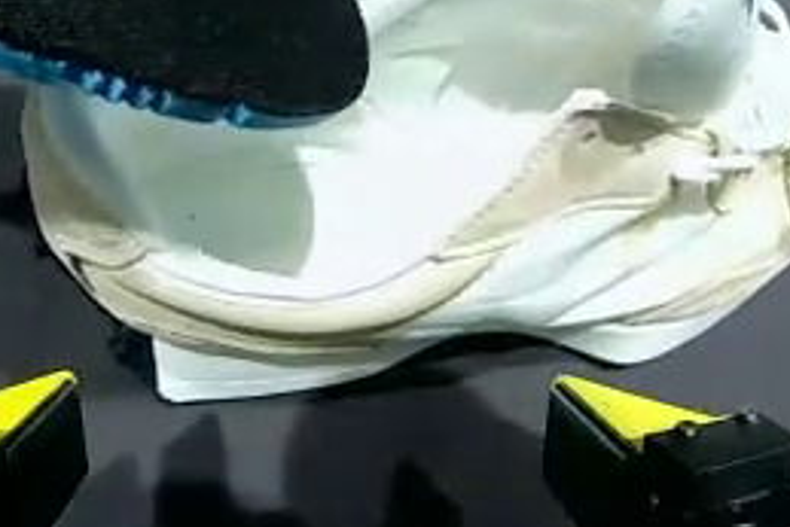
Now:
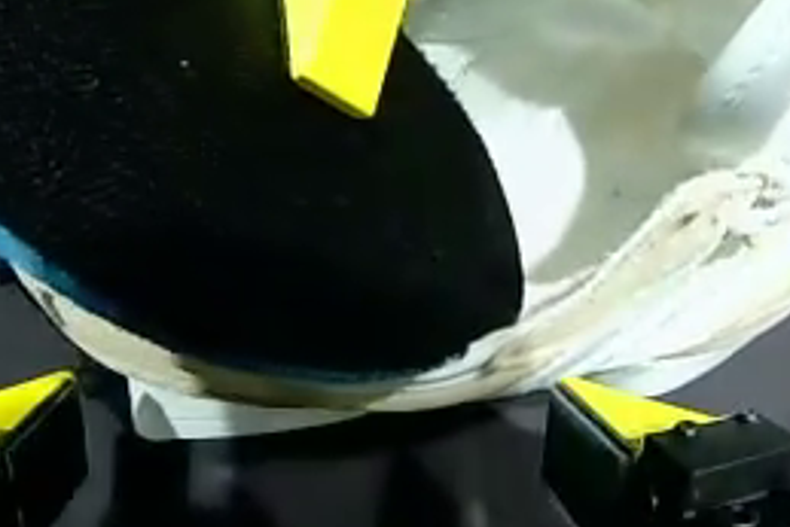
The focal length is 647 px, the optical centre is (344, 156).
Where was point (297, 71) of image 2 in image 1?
moved
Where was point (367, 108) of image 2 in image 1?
moved
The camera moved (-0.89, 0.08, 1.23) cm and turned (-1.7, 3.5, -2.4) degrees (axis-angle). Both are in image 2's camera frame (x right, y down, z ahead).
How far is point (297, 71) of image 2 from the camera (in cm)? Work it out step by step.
In image 1: it moved, so can't triangulate
Depth by eye ≈ 9.6 cm
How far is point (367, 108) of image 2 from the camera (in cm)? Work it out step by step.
In image 1: it moved, so can't triangulate
Depth by eye ≈ 10.6 cm
